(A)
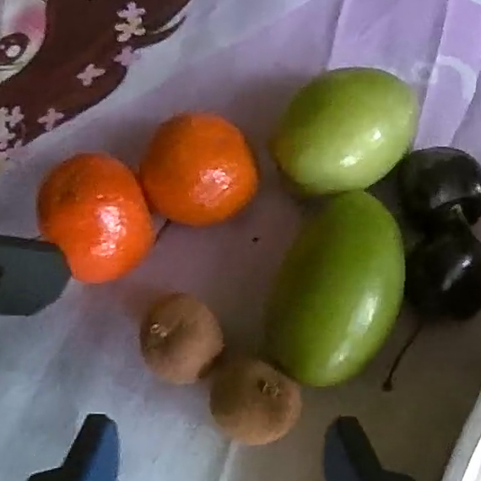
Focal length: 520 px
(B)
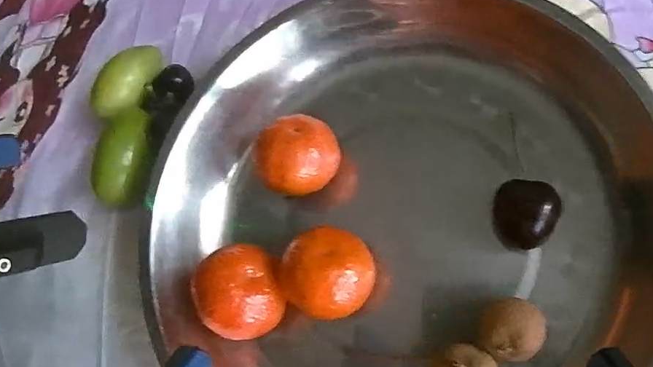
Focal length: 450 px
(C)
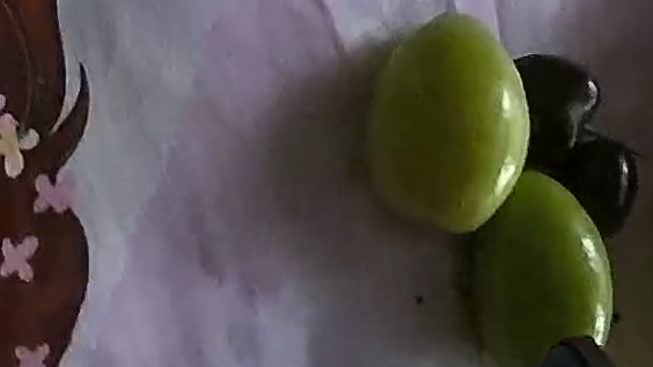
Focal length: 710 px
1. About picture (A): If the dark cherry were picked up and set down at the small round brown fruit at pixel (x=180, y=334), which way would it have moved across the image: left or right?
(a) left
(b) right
(a)
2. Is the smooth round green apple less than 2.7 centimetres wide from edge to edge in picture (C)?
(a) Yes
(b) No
(b)
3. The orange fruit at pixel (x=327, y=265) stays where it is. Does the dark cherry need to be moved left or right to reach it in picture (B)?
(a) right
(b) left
(b)
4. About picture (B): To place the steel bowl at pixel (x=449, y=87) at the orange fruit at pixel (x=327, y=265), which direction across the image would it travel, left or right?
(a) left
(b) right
(a)
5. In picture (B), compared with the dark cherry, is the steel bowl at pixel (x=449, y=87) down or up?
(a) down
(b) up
(b)
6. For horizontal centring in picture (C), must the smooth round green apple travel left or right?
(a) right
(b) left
(b)
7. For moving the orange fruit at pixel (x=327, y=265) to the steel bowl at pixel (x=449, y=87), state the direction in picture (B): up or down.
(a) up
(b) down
(a)
